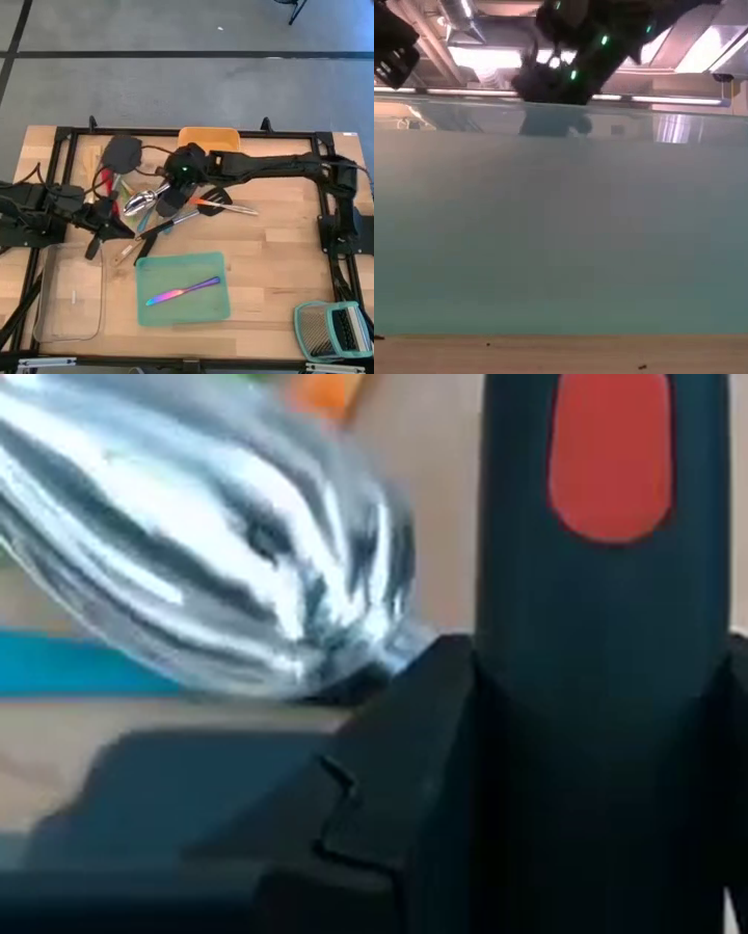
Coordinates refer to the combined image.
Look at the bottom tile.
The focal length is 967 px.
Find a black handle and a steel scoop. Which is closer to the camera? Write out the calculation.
Black handle: pixel (583, 627), depth ≈ 9.3 cm
Steel scoop: pixel (182, 550), depth ≈ 21.6 cm
Compare the depths: 9.3 < 21.6
Closer to the camera: black handle
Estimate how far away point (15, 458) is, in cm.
21.9
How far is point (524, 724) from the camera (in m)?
0.092
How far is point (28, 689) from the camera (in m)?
0.231
